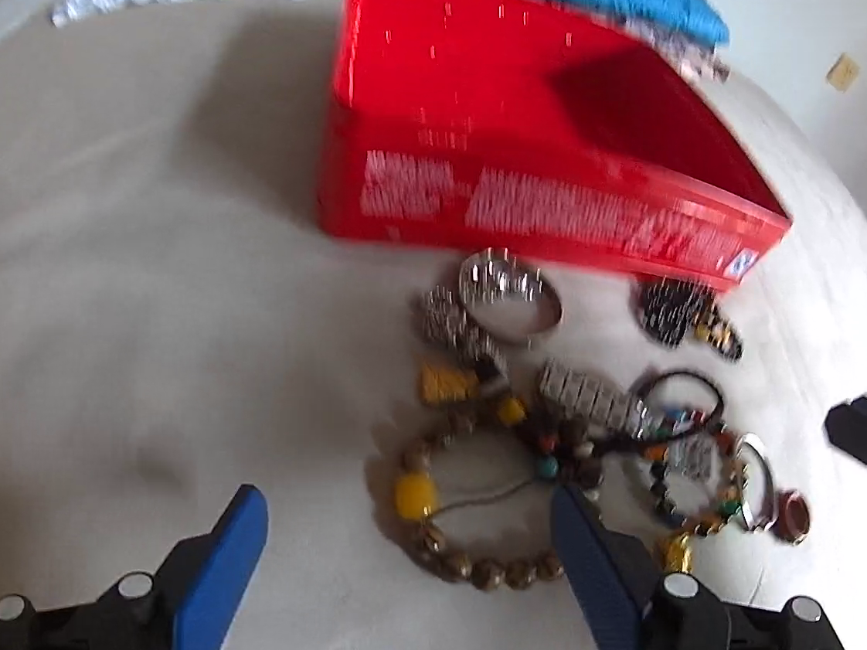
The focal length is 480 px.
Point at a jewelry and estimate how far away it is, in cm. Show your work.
Location: (491, 276)
Opposite edges: (465, 259), (550, 332)
Size in pixels = √((550 - 465)² + (332 - 259)²) = 112 px
Actual size ≈ 4.9 cm
Depth = focal length × actual size / size in pixels = 480 × 4.9 / 112 = 21.0 cm
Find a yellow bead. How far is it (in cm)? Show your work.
Location: (414, 488)
Opposite edges: (416, 472), (416, 521)
Size in pixels = 521 - 472 = 49 px
Actual size ≈ 1.6 cm
Depth = focal length × actual size / size in pixels = 480 × 1.6 / 49 = 15.7 cm
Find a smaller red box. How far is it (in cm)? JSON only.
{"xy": [650, 168], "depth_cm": 16.6}
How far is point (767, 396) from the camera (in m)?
0.216
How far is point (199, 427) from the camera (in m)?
0.150
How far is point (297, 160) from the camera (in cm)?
22.0
